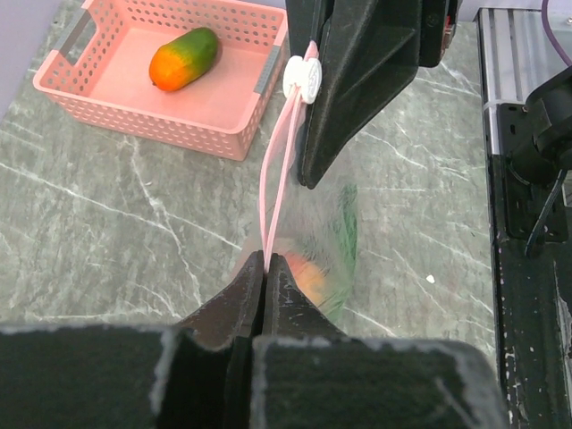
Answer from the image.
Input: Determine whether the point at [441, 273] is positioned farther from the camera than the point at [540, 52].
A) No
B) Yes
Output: A
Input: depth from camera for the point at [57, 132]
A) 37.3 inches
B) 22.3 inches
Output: B
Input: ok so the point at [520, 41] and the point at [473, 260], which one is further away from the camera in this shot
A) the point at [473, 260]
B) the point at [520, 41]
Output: B
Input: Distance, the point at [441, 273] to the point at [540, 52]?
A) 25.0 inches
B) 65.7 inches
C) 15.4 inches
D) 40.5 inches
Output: C
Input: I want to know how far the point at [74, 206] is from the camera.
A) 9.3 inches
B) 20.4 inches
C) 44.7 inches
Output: B
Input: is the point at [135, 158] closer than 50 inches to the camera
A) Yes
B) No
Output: A
